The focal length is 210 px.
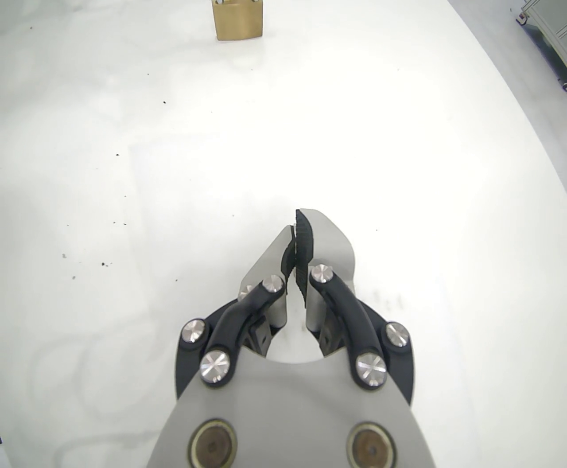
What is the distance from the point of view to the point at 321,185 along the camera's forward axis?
17.3 centimetres

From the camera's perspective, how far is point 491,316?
0.166 metres

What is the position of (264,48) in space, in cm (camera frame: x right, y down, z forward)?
(-1.9, -17.0, 20.3)

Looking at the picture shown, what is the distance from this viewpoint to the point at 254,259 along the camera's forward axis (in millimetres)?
151

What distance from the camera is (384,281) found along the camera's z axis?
0.524ft

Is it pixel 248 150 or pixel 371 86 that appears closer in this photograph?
pixel 248 150

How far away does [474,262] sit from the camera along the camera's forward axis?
0.578 ft

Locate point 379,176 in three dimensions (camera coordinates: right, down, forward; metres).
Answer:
(0.083, -0.039, 0.183)

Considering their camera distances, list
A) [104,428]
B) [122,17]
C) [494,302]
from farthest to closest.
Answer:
[122,17], [494,302], [104,428]

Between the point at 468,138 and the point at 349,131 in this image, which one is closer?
the point at 349,131

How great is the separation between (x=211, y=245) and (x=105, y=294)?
0.076m

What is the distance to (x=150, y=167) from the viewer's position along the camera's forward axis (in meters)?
0.158

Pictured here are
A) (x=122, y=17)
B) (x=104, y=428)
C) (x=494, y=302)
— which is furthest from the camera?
(x=122, y=17)

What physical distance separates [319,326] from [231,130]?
16.0 centimetres

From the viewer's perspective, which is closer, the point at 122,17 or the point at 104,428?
the point at 104,428

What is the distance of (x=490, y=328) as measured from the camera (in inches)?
6.43

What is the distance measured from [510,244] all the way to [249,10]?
0.326 metres

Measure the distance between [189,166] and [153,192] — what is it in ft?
0.106

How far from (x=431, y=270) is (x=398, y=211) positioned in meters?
0.054

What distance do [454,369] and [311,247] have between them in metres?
0.170

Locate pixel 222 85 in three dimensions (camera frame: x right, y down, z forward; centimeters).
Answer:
(-5.5, -12.1, 18.5)

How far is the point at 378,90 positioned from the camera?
20.9 centimetres

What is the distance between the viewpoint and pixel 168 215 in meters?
0.151
